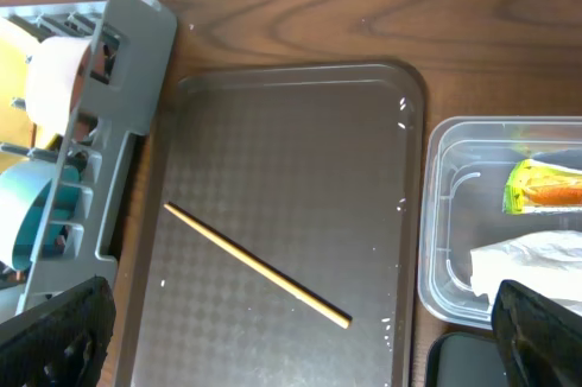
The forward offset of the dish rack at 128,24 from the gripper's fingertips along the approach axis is 14.9 inches.
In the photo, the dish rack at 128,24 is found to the left of the gripper.
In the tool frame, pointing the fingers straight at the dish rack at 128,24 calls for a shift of 7.5 inches to the left and 1.7 inches up.
